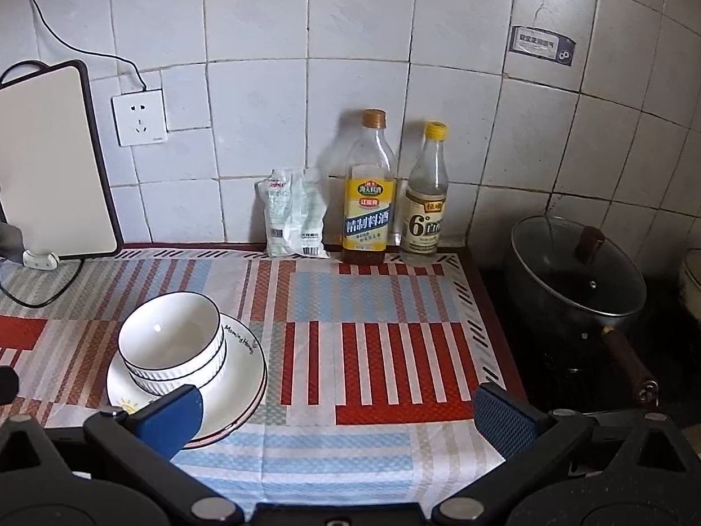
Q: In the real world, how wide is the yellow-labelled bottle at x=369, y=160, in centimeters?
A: 7.3 centimeters
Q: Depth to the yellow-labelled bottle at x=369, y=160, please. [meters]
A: 0.609 meters
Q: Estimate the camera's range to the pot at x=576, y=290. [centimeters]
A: 52.0 centimeters
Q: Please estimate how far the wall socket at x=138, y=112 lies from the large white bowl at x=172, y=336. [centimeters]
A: 37.7 centimeters
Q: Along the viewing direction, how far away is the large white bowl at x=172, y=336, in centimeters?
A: 44.7 centimeters
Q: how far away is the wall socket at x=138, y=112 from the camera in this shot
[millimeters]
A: 566 millimeters
